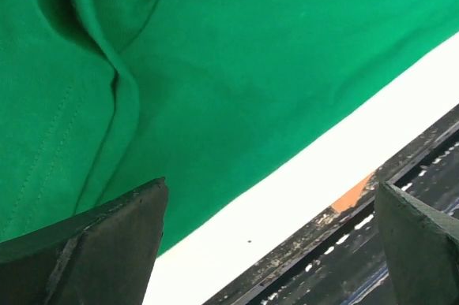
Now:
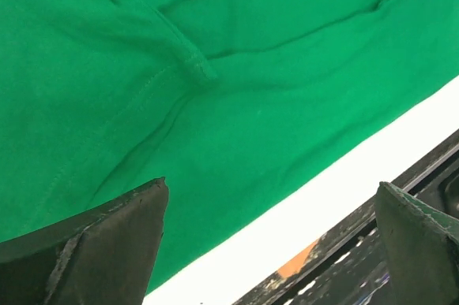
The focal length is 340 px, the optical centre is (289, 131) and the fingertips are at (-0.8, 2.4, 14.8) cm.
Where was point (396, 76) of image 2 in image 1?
out of view
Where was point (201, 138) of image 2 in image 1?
[232, 50]
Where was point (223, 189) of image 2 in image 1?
[263, 113]
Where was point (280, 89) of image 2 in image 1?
out of view
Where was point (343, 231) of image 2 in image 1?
[402, 159]
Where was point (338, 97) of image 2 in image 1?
out of view
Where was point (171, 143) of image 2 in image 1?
[194, 58]
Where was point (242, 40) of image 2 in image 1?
out of view
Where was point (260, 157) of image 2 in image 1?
[306, 72]
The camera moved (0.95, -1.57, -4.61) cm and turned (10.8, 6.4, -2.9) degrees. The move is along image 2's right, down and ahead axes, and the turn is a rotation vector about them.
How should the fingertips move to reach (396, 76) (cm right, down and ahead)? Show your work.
Match in image 1: out of view, so can't triangulate
Estimated depth: about 33.3 cm
Right of the camera = (x - centre x) * depth / focal length = (396 - 289) * 33.3 / 340 = 10.5 cm
Down from the camera = (y - centre y) * depth / focal length = (76 - 131) * 33.3 / 340 = -5.4 cm
Offset = (right, down, depth) - fingertips = (10.5, -5.4, 33.3) - (-0.8, 2.4, 14.8) = (11.3, -7.8, 18.5) cm
Between the fingers? no
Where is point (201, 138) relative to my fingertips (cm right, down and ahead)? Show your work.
Match in image 1: (232, 50)
Lens distortion: small
With the camera's turn undone = (232, 50) rotated by (-10.8, -6.4, 2.9) degrees = (197, 111)
Parallax in y = 111 - 138 = -27 px
Pixels from centre = 111 - 131 = -20 px
Depth = (focal length * move down - pixels from centre * move ahead) / parallax = (340 * (-1.57) - (-20) * (-4.61)) / (-27) = (-533.8 - 92.2) / (-27) = -626 / (-27) = 23.2 cm
Right of the camera = (x - centre x) * depth / focal length = (201 - 289) * 23.2 / 340 = -6.0 cm
Down from the camera = (y - centre y) * depth / focal length = (138 - 131) * 23.2 / 340 = 0.5 cm
Offset = (right, down, depth) - fingertips = (-6.0, 0.5, 23.2) - (-0.8, 2.4, 14.8) = (-5.2, -1.9, 8.4) cm
Between the fingers? no
